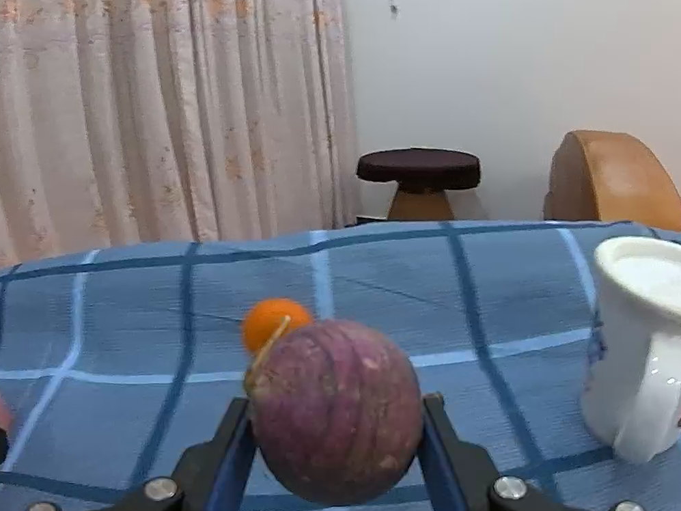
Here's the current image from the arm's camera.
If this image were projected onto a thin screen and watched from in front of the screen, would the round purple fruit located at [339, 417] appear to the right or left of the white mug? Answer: left
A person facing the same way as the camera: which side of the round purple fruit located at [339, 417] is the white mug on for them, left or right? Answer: right
